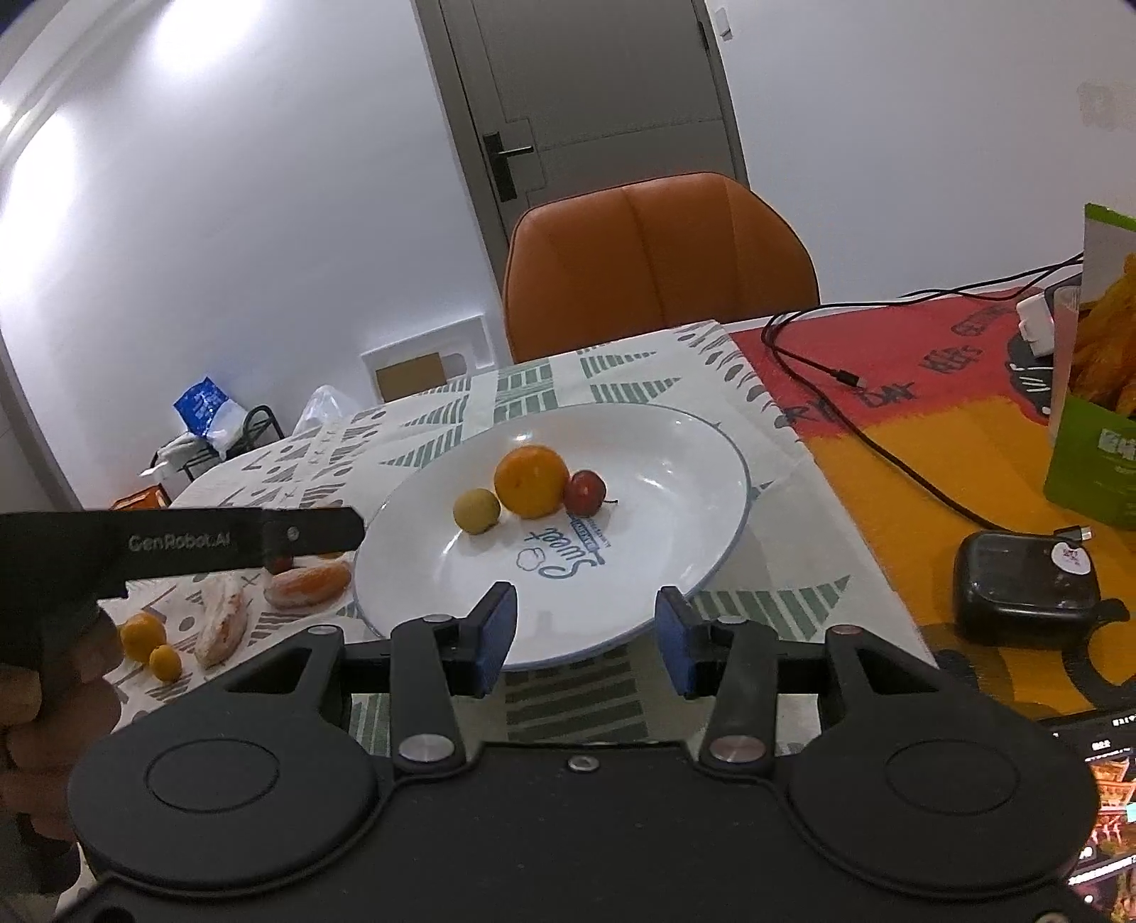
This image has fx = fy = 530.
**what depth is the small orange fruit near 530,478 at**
Approximately 29.9cm.

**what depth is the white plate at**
Approximately 25.7cm.

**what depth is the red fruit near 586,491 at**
Approximately 29.0cm.

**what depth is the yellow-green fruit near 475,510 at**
Approximately 30.3cm.

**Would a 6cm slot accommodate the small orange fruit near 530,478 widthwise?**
Yes.

